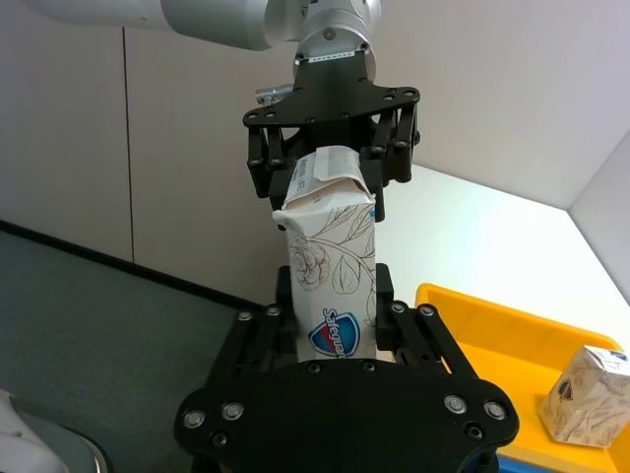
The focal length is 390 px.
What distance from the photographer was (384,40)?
746 mm

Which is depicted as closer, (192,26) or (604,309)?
(192,26)

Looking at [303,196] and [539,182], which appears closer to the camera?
[303,196]

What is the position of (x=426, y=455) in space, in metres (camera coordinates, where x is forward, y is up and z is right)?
(0.093, -0.054, 0.027)

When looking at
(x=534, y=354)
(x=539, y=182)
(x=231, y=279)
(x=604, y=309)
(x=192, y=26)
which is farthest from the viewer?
(x=231, y=279)

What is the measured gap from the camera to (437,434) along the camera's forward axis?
98 millimetres

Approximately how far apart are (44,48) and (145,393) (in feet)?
2.885

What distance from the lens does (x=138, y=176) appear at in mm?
1066

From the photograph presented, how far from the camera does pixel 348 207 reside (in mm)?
140

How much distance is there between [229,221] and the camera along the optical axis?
3.565ft

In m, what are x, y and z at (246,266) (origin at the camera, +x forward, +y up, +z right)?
(1.170, -0.097, -0.211)

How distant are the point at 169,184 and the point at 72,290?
1.659 feet

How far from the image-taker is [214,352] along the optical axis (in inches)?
43.88

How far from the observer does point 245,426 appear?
10.3 cm

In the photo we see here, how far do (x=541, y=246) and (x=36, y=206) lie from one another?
1.404 metres

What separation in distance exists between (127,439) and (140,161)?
69.1 centimetres

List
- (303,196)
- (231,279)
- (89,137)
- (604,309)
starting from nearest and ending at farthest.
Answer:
(303,196), (604,309), (89,137), (231,279)

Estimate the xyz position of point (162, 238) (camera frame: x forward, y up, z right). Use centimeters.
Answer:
(117.9, -1.4, -47.0)

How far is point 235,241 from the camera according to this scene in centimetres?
112.5

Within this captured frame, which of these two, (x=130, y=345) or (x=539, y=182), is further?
(x=130, y=345)

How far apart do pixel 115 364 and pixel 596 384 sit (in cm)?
107.8

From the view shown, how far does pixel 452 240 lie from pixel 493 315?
0.775 ft

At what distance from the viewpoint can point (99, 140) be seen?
3.359 feet
